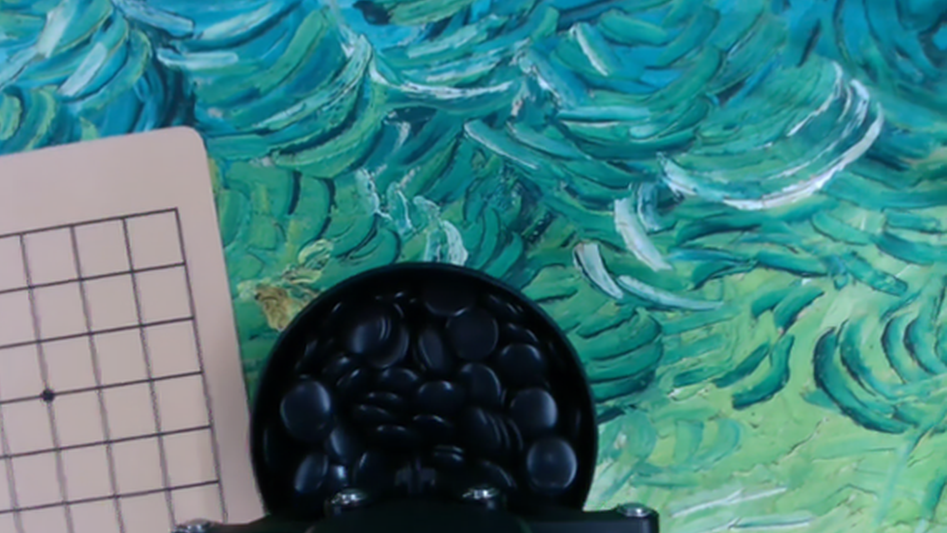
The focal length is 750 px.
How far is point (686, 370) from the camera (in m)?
0.32
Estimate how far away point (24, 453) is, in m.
0.33
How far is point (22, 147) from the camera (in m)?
0.33
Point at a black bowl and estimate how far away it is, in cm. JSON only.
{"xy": [423, 397], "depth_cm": 29.0}
